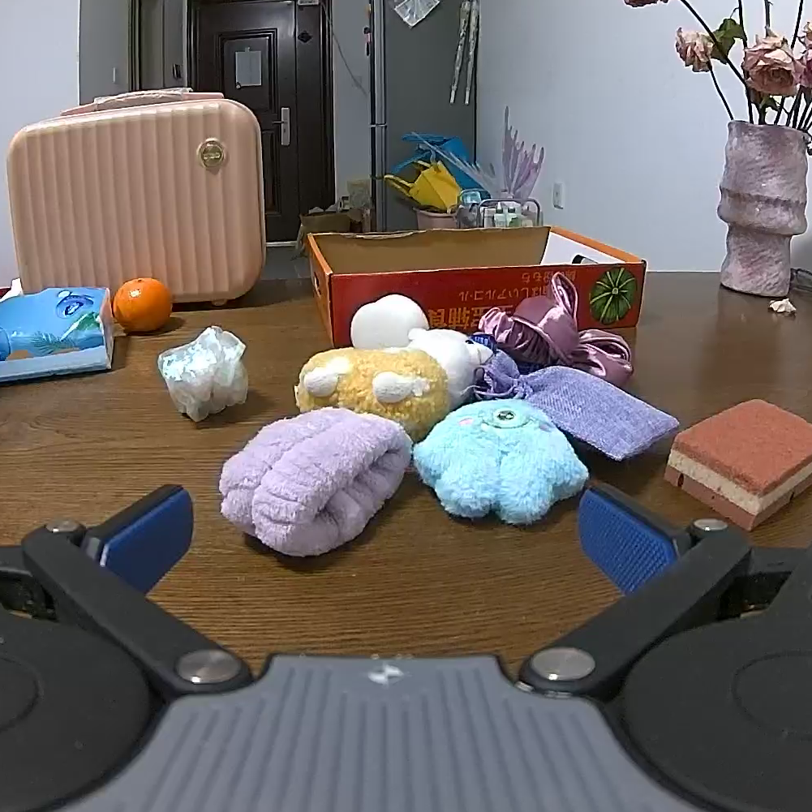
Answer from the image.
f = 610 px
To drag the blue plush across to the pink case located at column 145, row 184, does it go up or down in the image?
up
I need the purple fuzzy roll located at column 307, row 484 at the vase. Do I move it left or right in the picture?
right
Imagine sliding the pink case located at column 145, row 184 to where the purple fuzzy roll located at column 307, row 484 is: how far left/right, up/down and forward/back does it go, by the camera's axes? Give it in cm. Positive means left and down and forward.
[-22.9, +23.7, -34.1]
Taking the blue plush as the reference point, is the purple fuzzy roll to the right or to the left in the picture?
left
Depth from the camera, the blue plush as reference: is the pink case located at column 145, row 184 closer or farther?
farther
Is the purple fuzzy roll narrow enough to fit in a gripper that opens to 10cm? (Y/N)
Y
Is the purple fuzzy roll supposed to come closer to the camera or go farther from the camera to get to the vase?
farther
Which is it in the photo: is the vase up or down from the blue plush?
up
